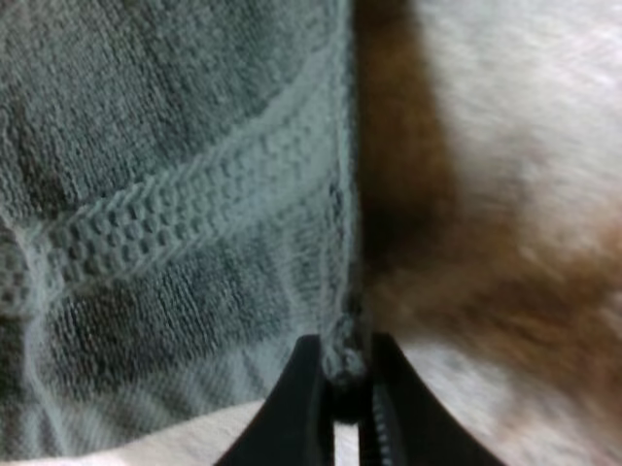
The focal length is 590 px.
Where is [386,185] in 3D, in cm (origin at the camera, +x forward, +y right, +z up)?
(13.8, 1.6, 1.3)

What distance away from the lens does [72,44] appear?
5.72 inches

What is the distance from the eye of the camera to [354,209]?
0.397 ft

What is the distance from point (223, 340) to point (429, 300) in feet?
0.17

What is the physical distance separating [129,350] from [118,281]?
0.02 metres

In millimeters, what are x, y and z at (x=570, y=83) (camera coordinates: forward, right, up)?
(113, 48, 30)

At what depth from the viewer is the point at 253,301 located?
145 mm

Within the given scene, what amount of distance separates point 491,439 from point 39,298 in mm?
126

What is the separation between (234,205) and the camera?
142mm

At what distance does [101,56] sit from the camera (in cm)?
14.3

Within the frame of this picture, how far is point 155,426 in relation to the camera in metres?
0.16

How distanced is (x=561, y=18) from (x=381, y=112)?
0.04 meters

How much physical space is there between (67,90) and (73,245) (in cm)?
3.9

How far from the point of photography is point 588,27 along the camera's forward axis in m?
0.11

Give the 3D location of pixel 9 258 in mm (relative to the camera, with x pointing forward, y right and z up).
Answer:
(166, -86, -5)

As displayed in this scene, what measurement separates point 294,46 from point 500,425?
101mm

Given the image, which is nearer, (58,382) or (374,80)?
(374,80)

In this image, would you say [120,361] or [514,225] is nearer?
[514,225]

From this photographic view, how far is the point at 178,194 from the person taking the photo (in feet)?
0.48

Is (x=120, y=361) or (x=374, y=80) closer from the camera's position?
(x=374, y=80)

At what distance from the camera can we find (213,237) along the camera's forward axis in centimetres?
14.6
